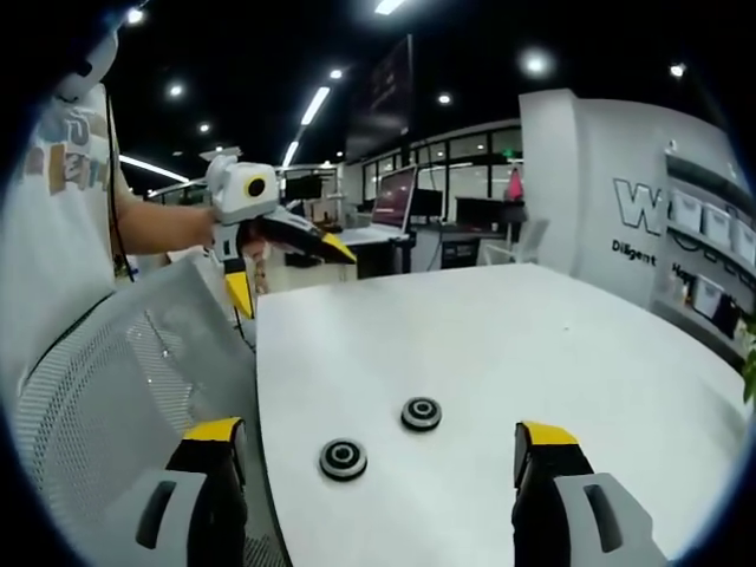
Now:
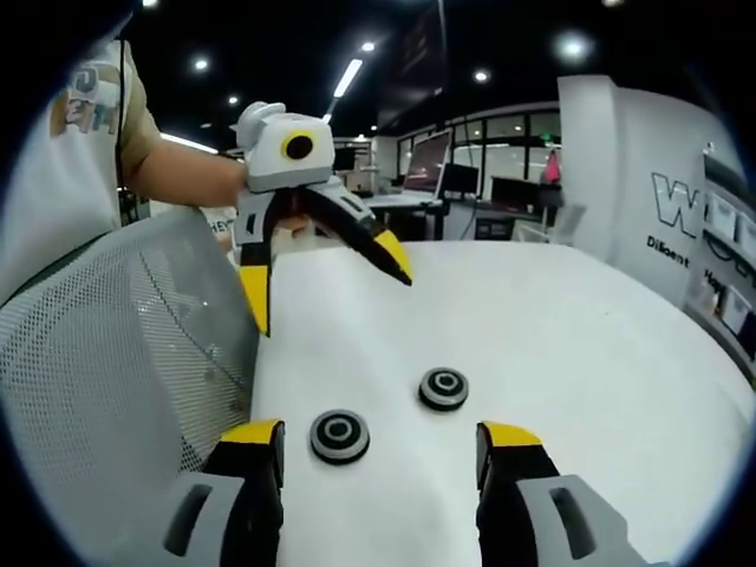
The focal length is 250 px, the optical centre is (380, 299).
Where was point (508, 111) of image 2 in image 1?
[471, 131]
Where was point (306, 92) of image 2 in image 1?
[275, 118]
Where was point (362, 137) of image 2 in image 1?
[327, 164]
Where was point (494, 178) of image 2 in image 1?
[458, 199]
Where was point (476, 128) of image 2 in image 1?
[439, 149]
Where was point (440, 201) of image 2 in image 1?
[407, 235]
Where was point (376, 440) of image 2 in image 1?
[372, 459]
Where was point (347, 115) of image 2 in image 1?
[314, 142]
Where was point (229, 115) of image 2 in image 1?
[200, 143]
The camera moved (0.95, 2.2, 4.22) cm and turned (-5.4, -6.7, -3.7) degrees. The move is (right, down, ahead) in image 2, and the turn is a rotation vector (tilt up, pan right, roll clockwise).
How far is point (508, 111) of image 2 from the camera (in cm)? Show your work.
In image 1: (471, 131)
Lens distortion: too large to triangulate
Estimated depth ≈ 226.0 cm
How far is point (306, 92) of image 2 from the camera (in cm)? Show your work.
In image 1: (275, 118)
Lens distortion: too large to triangulate
Estimated depth ≈ 246.7 cm
